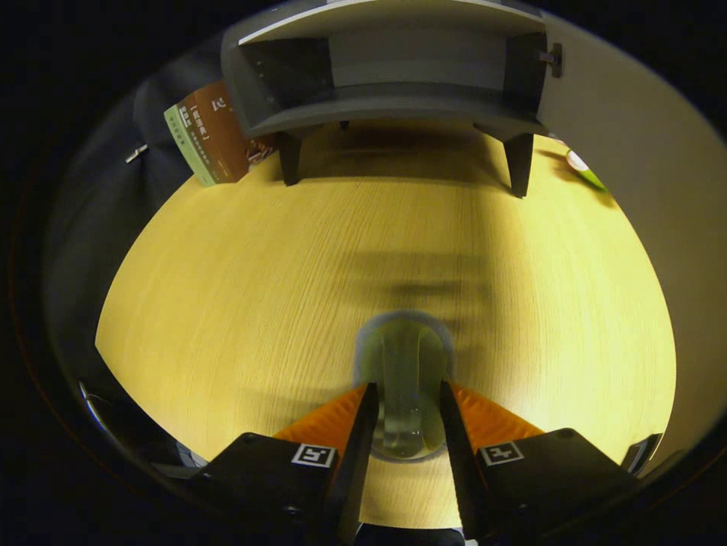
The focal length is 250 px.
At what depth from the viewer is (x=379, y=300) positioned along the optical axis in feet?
0.689

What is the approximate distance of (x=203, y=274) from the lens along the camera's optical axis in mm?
272

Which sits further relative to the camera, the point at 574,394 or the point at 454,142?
the point at 454,142

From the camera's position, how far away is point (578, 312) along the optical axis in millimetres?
162

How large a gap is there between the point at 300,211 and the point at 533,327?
0.291m

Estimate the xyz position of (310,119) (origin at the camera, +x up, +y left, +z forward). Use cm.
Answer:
(18.9, 6.7, 21.7)

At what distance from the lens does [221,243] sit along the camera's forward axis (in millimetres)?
297

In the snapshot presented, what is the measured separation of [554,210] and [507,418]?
0.949ft

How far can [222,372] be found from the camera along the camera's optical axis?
0.197 meters

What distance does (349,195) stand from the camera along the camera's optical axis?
298 millimetres

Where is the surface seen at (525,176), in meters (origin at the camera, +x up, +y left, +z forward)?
(0.142, -0.192, 0.237)

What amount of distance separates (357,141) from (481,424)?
474 millimetres

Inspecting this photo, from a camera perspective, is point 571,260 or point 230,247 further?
point 230,247

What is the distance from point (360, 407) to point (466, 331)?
4.38 inches

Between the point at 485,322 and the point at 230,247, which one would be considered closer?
the point at 485,322

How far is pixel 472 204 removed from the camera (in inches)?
10.15

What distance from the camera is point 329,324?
0.675 feet
